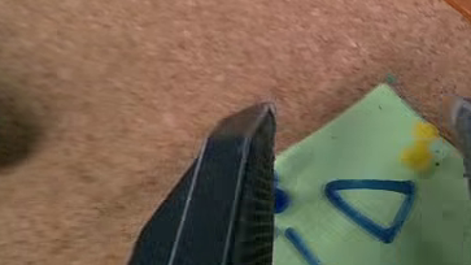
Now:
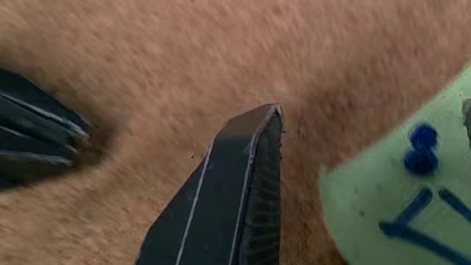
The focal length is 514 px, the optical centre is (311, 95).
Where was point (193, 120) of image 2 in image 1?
[85, 144]
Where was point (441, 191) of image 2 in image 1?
[286, 230]
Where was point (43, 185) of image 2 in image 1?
out of view
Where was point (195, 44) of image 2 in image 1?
[100, 72]
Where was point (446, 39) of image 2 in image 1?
[328, 83]
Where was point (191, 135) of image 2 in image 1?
[78, 160]
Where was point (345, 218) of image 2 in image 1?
hidden
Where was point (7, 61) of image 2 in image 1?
out of view
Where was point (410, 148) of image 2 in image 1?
hidden
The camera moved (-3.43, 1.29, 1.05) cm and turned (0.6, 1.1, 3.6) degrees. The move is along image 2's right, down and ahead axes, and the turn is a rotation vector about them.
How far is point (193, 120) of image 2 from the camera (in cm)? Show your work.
In image 1: (85, 144)
Lens distortion: small
With the camera's turn undone = (85, 144) rotated by (-0.6, -1.1, -3.6) degrees = (77, 164)
Shift in x = 77 - 193 = -116 px
Pixels from centre = 77 - 311 = -234 px
Depth = (focal length · move right - pixels from centre · move ahead) / shift = (514 · (-3.43) - (-234) · 1.05) / (-116) = (-1763.02 - (-245.7)) / (-116) = -1517.32 / (-116) = 13.1 cm
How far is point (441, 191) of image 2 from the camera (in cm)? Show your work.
In image 1: (286, 230)
Lens distortion: small
With the camera's turn undone = (286, 230) rotated by (-0.6, -1.1, -3.6) degrees = (285, 238)
Shift in x = 285 - 441 = -156 px
Pixels from centre = 285 - 311 = -26 px
Depth = (focal length · move right - pixels from centre · move ahead) / shift = (514 · (-3.43) - (-26) · 1.05) / (-156) = (-1763.02 - (-27.3)) / (-156) = -1735.72 / (-156) = 11.1 cm
